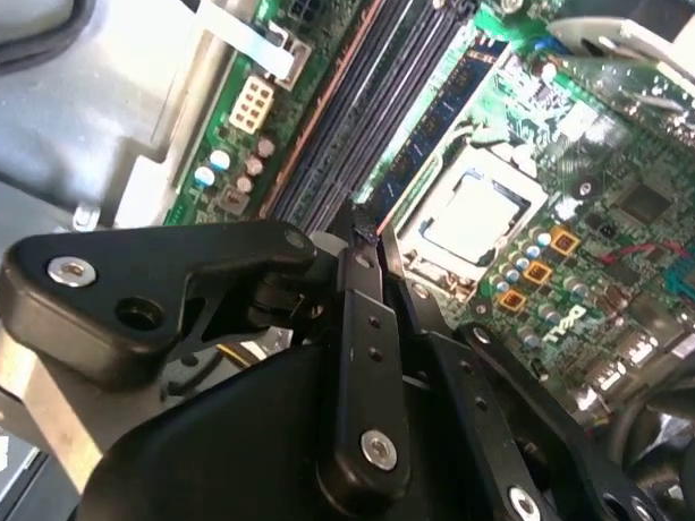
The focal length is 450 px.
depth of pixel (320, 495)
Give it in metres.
0.061 metres or so.

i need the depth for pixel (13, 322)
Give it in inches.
About 2.6 inches from the camera.

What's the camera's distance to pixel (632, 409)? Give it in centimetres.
Estimated at 19.7 centimetres.

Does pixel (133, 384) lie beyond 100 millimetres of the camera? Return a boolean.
False

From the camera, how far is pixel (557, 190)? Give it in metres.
Approximately 0.200 metres.

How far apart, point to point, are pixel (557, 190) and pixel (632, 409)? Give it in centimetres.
It comes to 10.3 centimetres.

